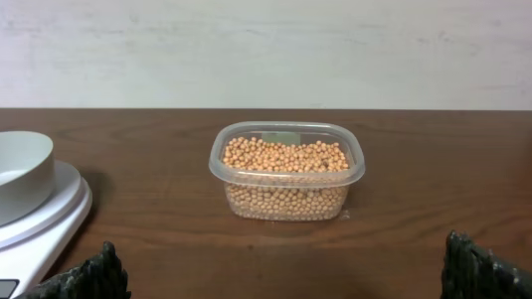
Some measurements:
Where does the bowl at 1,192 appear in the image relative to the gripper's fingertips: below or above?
In the image, the bowl at 1,192 is above the gripper's fingertips.

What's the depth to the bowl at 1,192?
The bowl at 1,192 sits 26.7 cm from the camera.

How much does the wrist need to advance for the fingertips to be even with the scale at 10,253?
Ignoring sideways offset, the scale at 10,253 is ahead of the fingertips along the approach axis by 14.9 cm.

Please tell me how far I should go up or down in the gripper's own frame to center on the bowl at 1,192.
The up/down offset of the bowl at 1,192 from the tool axis, in the gripper's frame, is 6.4 cm down.

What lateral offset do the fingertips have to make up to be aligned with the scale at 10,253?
The lateral move that lines the hand up with the scale at 10,253 is 23.5 cm to the left.

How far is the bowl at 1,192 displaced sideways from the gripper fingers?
Compared with the fingertips, the bowl at 1,192 sits off to the side by 23.0 cm to the left.

